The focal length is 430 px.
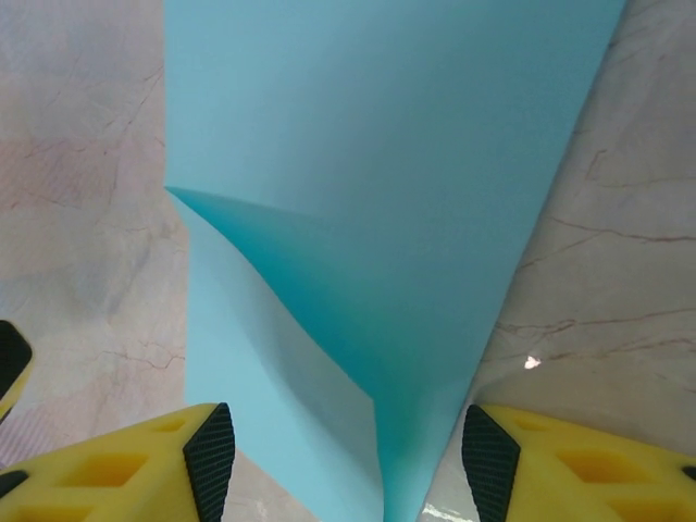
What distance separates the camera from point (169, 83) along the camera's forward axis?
0.404 ft

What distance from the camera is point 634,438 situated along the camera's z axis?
7.3cm

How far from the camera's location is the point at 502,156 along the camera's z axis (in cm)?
7.4

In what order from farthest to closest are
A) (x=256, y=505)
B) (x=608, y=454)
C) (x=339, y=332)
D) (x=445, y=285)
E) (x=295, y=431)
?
(x=256, y=505) → (x=295, y=431) → (x=339, y=332) → (x=445, y=285) → (x=608, y=454)

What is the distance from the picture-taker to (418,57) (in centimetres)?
7.8

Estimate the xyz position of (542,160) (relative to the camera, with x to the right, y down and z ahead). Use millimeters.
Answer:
(33, -17, 71)

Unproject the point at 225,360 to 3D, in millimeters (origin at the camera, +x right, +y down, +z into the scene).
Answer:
(-39, 33, 142)

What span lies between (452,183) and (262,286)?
63 mm

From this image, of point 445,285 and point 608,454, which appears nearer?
point 608,454

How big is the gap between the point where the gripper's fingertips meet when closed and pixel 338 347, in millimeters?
21

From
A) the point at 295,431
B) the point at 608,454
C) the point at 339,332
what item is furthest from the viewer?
the point at 295,431

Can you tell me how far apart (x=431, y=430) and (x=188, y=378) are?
0.100 m

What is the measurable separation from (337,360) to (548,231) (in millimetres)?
61

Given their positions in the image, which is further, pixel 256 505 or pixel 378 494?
pixel 256 505

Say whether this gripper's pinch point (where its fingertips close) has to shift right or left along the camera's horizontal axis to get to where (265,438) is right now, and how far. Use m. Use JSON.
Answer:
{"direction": "left", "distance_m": 0.027}

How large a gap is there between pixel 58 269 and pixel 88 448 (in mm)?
176

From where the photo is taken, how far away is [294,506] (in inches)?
5.55

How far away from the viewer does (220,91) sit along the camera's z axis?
0.111 m

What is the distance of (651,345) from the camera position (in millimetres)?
68

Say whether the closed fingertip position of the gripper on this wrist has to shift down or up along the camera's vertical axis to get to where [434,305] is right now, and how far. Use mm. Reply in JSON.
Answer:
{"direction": "up", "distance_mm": 26}

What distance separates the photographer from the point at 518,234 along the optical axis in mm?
76

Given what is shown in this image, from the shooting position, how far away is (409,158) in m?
0.085

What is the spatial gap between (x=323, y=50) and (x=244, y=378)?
0.327 feet

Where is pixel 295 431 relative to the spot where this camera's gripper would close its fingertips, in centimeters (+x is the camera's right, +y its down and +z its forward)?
(-1.6, 1.6, 3.7)

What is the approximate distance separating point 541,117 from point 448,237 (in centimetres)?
2.6

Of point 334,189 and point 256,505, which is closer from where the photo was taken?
point 334,189

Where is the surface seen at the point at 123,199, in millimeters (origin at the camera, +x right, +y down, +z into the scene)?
(-80, -23, 156)
